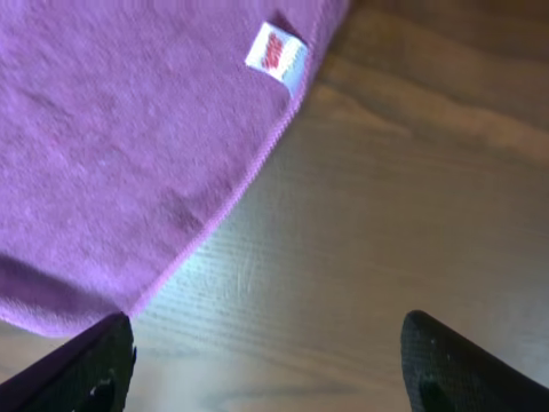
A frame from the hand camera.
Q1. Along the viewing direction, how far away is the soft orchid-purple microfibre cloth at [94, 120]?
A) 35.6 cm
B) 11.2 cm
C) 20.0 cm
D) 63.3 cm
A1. C

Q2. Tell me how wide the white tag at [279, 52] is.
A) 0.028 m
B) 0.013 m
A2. A

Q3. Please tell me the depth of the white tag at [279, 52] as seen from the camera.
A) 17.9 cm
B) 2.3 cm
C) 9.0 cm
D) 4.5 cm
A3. A

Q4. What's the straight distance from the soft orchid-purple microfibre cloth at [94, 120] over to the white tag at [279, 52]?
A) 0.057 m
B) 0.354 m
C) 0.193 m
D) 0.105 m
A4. D

